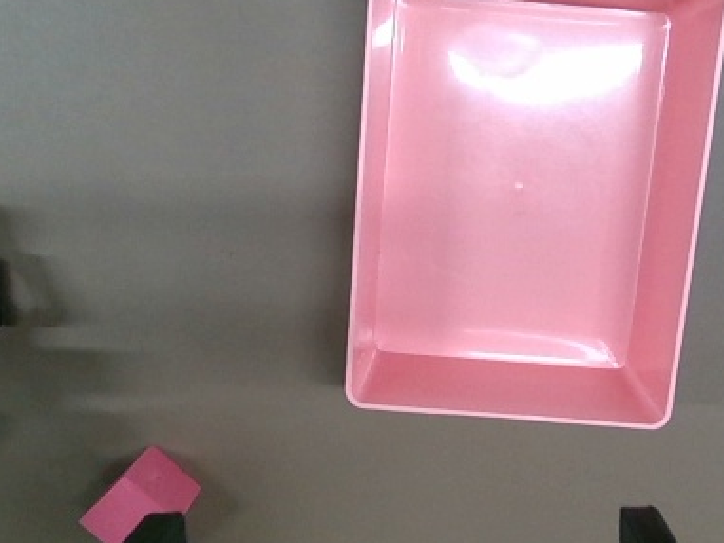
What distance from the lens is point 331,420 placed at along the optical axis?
0.662 metres

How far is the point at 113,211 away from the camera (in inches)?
25.33

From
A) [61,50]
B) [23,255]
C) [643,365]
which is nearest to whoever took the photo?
[643,365]

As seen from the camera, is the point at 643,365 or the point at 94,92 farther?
the point at 94,92

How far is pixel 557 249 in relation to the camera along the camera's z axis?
0.603 m

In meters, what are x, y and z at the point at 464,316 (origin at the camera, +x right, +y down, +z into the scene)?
(0.089, 0.038, 0.626)

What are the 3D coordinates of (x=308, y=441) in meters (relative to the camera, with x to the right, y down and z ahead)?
(-0.045, 0.151, 0.669)

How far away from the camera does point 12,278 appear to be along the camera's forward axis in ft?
2.190

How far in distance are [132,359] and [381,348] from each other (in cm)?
21.8

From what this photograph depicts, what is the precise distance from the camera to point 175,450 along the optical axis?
68.6cm

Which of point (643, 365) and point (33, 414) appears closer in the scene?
point (643, 365)

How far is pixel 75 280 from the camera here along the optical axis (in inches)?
26.02

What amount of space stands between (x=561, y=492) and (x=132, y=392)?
1.288ft

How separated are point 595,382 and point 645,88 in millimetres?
244

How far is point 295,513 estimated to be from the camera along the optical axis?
68.7 centimetres

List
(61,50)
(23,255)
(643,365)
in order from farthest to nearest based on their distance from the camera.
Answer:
(23,255) > (61,50) > (643,365)

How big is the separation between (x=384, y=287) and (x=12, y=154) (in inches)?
12.88

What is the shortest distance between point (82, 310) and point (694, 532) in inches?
22.85

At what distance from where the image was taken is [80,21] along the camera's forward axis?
611mm

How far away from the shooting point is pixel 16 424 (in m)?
0.698

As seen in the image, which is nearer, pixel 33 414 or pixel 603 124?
pixel 603 124

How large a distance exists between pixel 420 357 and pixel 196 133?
263 millimetres

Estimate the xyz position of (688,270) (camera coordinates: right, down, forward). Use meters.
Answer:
(0.231, 0.000, 0.497)
